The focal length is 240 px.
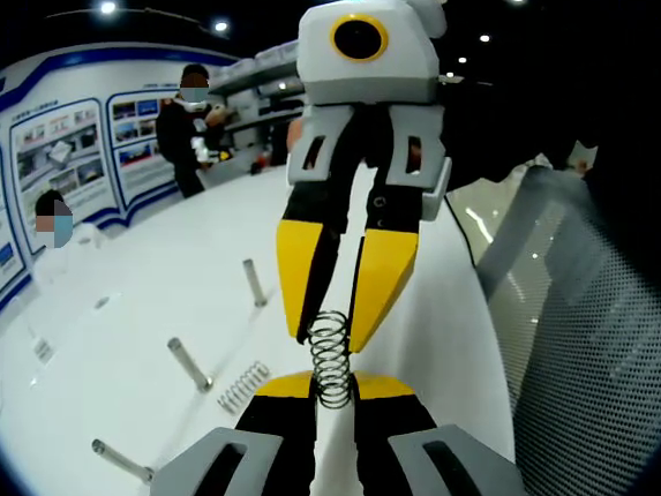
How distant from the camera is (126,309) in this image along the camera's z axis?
0.280 m

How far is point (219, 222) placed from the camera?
61.1 cm

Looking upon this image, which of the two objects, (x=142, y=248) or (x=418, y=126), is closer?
(x=418, y=126)

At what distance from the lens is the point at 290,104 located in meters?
2.241

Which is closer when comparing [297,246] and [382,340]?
[297,246]

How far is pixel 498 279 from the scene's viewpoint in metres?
0.258

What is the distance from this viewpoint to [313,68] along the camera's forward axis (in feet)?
0.343

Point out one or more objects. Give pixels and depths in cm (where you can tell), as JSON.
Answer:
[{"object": "mesh chair", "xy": [577, 343]}, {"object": "loose spring", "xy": [243, 386], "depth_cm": 17.0}]

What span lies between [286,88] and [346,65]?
3696 millimetres

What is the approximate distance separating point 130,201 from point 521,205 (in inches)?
99.85

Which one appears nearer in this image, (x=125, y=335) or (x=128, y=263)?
(x=125, y=335)

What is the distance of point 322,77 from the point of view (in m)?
0.108

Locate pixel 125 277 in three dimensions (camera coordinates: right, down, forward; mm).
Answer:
(-441, 58, 386)

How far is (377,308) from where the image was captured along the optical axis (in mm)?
83

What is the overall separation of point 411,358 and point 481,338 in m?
0.074

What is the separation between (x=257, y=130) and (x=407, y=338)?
315.9 cm

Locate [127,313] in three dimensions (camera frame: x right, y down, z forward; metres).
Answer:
(-0.316, 0.098, 0.272)

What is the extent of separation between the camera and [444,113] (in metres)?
0.109
